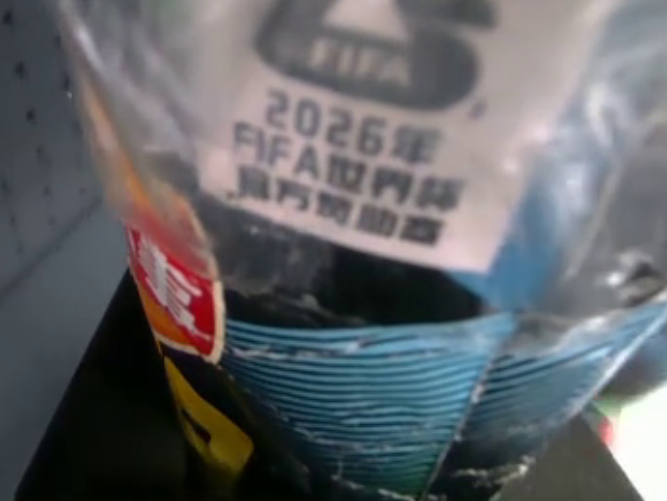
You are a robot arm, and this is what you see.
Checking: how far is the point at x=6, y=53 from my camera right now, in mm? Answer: Approximately 231 mm.
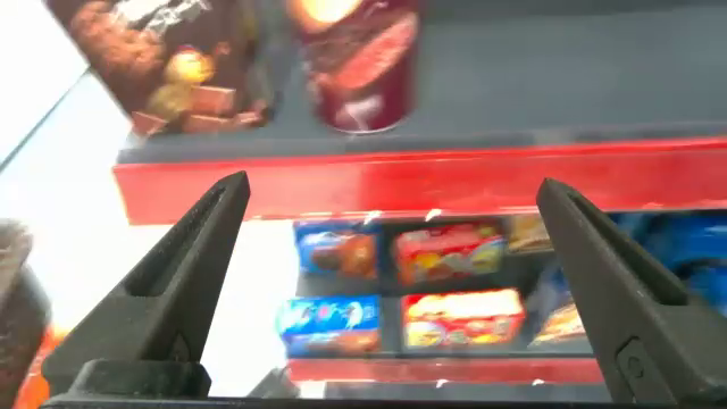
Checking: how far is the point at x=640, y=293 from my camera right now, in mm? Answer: Approximately 79 mm.
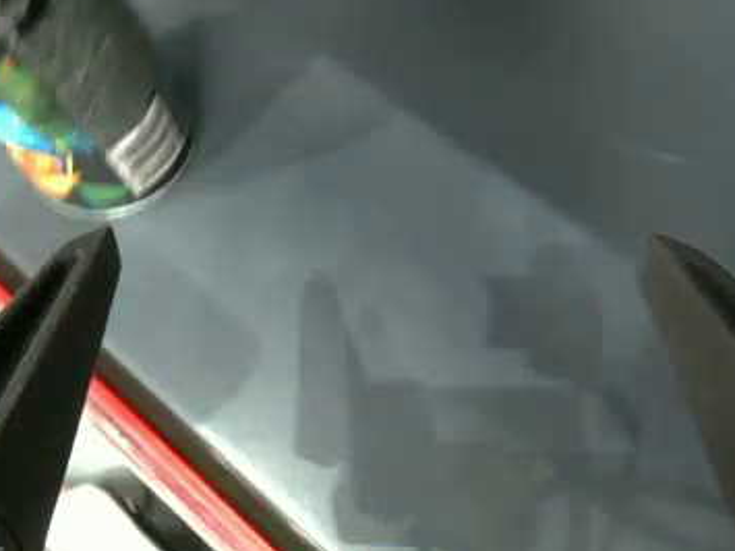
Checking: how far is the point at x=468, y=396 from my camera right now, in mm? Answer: Approximately 238 mm.
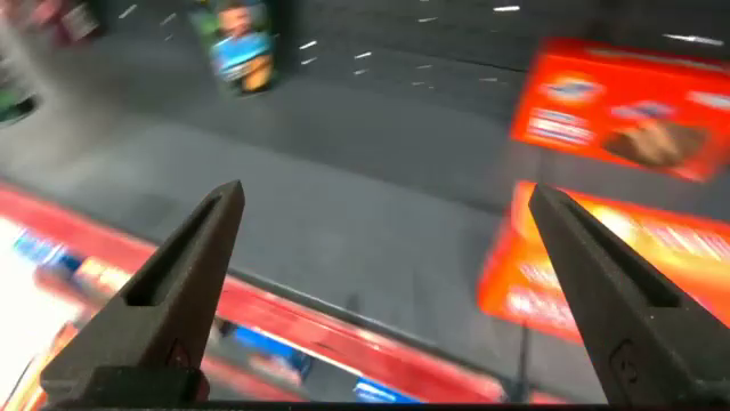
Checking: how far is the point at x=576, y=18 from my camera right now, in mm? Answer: Approximately 343 mm.
